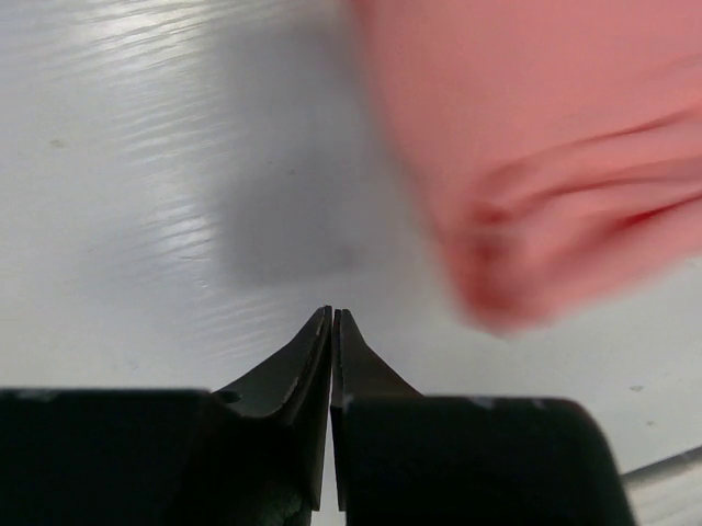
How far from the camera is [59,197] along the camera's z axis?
147 mm

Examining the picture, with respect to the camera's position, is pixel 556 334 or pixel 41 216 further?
pixel 556 334

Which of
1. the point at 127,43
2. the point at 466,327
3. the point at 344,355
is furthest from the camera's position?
the point at 466,327

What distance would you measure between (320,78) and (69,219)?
10.2cm

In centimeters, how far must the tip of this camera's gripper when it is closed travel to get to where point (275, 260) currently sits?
4.0

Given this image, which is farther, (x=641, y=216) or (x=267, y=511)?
(x=641, y=216)

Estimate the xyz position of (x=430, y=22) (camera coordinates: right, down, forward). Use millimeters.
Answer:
(28, -83, 146)

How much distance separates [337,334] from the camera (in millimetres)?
115

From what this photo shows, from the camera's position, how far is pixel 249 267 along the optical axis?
0.174 metres

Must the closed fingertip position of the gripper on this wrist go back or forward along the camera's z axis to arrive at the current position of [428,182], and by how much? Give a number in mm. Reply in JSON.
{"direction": "forward", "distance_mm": 24}

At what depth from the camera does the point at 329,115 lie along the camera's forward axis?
15.4 cm

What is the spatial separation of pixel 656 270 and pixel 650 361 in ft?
0.219

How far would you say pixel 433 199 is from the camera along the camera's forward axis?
17.8 cm

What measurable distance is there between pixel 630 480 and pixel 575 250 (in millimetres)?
214

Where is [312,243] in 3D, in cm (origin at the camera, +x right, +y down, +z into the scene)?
(-1.5, -0.9, 17.5)

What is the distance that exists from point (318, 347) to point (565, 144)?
0.142m

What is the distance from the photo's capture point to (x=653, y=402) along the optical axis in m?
0.274

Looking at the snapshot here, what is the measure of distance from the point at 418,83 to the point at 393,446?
149mm

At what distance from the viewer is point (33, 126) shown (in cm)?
13.7

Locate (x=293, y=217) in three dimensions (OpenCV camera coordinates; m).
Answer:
(-0.022, -0.019, 0.168)

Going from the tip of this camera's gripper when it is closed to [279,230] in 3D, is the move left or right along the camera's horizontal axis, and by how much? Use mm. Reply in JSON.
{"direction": "left", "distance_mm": 22}

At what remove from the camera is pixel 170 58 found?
136 millimetres

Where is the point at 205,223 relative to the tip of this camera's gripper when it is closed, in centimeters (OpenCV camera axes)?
(-4.8, -3.4, 1.3)

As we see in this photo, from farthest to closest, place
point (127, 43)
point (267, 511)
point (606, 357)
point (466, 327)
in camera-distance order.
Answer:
point (606, 357) > point (466, 327) > point (127, 43) > point (267, 511)

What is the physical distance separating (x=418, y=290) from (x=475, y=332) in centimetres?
4.2

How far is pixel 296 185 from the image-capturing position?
0.535ft

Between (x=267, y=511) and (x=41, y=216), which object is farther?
(x=41, y=216)
